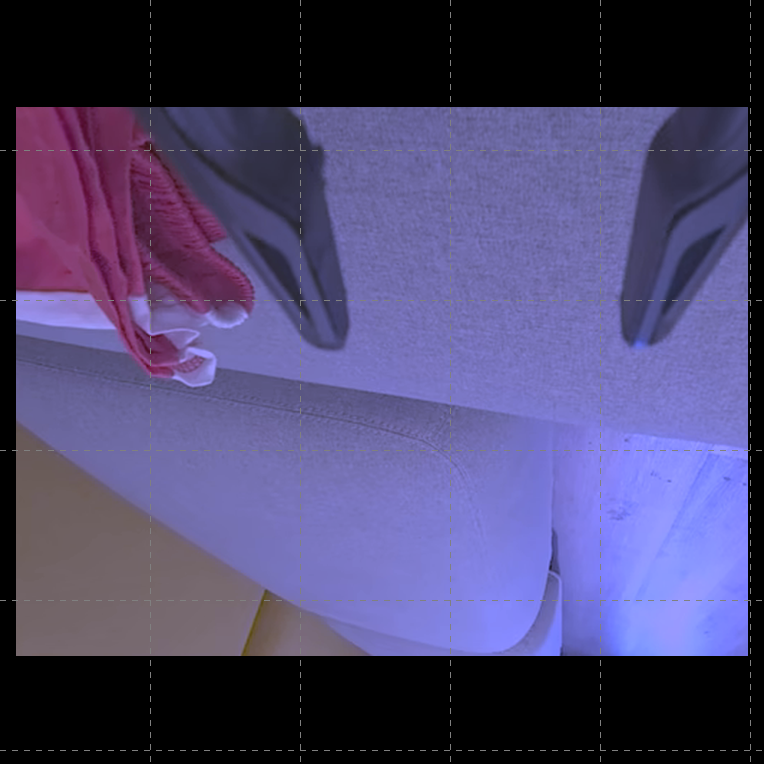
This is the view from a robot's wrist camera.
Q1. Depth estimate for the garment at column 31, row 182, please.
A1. 220 mm.

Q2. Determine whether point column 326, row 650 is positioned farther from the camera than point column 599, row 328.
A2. Yes.

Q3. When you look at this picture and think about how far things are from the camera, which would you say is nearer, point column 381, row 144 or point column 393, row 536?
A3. Point column 381, row 144.

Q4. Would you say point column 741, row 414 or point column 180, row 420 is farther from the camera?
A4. Point column 180, row 420.

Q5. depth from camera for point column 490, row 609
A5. 1078 mm.

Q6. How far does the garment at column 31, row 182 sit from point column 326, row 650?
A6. 1980 mm.

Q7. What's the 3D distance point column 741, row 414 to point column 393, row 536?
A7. 489 mm.

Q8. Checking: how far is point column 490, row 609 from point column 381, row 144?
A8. 970 mm.

